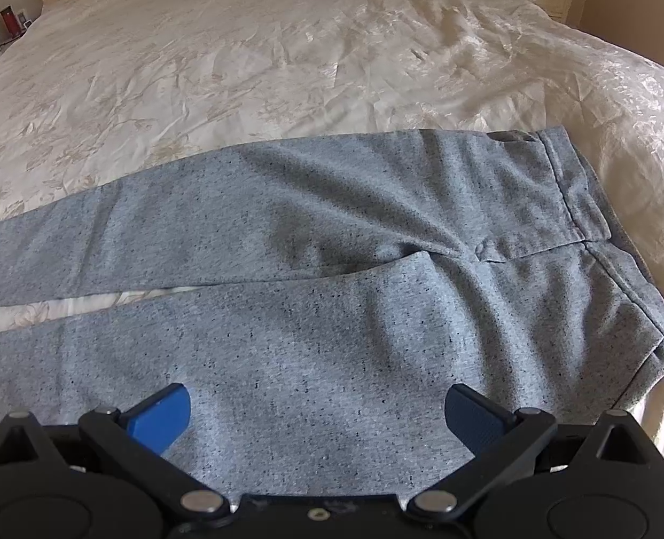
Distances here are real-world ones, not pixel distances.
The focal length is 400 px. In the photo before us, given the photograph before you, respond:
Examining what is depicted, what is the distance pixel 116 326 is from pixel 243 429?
16.4cm

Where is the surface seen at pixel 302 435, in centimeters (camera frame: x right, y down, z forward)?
(-2.1, 11.8, 26.7)

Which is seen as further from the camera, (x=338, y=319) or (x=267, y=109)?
(x=267, y=109)

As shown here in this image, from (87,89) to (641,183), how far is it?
2.872 ft

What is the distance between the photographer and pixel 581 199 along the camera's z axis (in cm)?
37.8

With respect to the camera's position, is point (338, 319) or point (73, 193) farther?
point (73, 193)

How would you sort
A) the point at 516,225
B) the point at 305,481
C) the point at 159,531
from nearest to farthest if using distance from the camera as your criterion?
the point at 159,531 < the point at 305,481 < the point at 516,225

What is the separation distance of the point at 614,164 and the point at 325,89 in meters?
0.394

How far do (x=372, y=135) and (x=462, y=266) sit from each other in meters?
0.205

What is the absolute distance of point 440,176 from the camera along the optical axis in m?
0.409

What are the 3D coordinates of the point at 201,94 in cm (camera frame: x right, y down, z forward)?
(-19.3, -26.7, 53.8)

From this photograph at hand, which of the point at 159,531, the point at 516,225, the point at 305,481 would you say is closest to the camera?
the point at 159,531

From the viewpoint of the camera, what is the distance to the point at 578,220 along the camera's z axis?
0.364 m

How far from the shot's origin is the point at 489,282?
0.330 m

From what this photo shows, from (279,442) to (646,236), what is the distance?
0.422m

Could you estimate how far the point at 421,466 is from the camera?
24.9cm

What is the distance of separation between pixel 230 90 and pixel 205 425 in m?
0.467

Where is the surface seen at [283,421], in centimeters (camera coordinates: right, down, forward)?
(-3.5, 11.0, 27.3)

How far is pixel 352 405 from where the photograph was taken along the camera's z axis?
278 millimetres

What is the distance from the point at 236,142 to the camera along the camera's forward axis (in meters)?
0.466

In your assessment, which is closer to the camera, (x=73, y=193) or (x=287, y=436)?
(x=287, y=436)

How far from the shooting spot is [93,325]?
33.7 centimetres

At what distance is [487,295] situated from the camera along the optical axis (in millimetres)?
318
